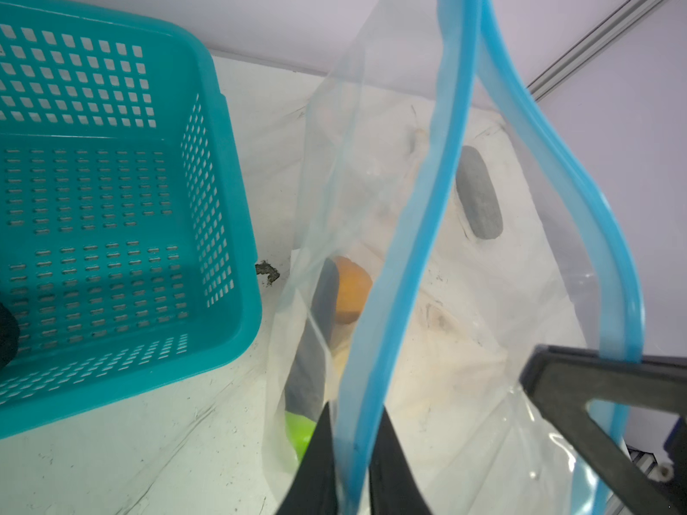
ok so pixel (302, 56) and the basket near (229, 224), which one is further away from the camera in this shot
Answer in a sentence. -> Between pixel (302, 56) and the basket near (229, 224), the more distant from the lens is pixel (302, 56).
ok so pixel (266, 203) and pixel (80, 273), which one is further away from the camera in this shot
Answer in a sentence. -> Between pixel (266, 203) and pixel (80, 273), the more distant from the lens is pixel (266, 203).
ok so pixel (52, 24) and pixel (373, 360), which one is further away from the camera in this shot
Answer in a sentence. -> Between pixel (52, 24) and pixel (373, 360), the more distant from the lens is pixel (52, 24).
